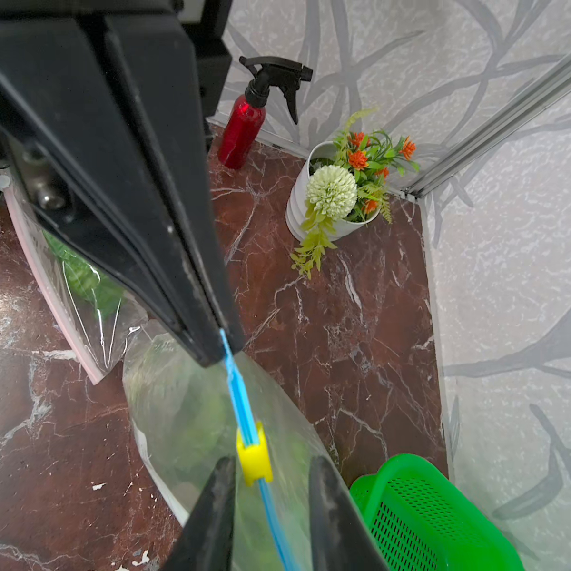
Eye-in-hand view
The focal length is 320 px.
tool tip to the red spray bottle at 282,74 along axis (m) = 0.41
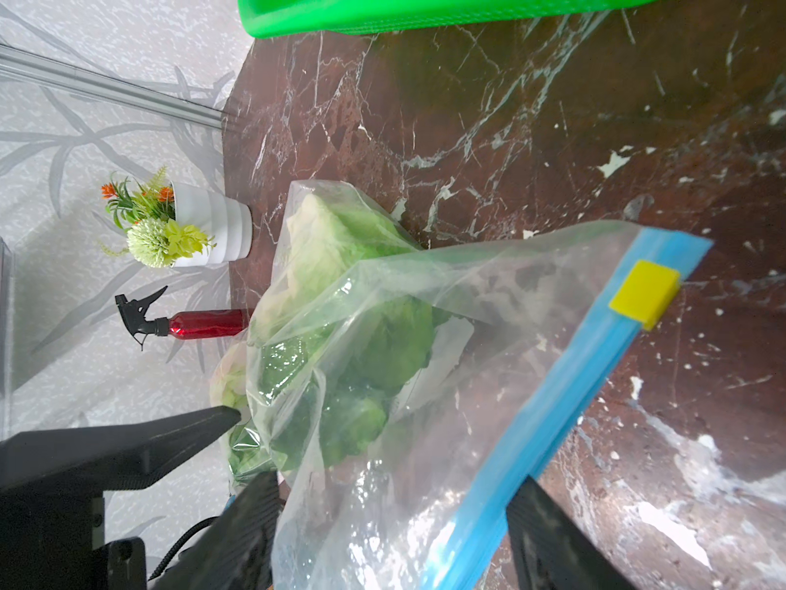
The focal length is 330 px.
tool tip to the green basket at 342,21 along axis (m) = 0.15
